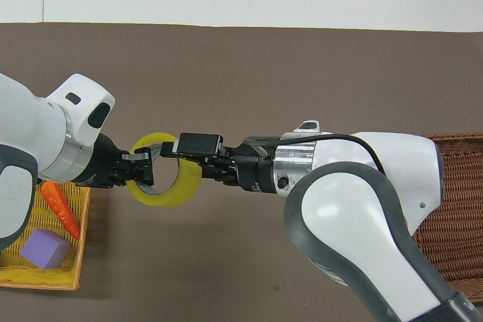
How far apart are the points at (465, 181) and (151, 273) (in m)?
0.715
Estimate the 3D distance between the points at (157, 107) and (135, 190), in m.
0.346
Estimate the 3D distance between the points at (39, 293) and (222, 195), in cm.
44.5
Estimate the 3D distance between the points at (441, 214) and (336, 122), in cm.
30.3
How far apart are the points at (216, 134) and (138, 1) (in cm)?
35.9
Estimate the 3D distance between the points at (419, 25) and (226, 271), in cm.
72.0
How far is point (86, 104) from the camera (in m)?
0.436
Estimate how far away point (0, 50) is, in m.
0.882
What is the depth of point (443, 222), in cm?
83.9
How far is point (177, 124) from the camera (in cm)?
87.4
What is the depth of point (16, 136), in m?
0.362
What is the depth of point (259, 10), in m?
0.890
